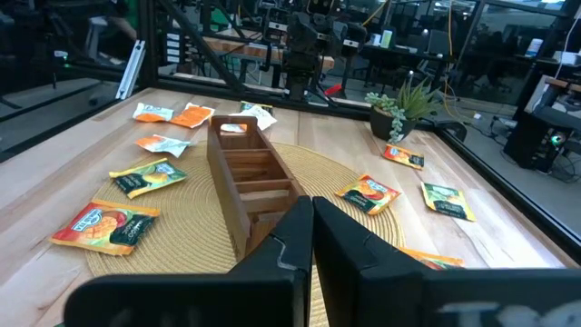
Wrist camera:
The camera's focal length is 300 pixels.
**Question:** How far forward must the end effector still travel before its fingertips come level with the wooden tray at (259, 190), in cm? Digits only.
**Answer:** 20.2

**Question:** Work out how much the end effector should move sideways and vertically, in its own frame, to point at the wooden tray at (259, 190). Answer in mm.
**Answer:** left: 44, down: 88

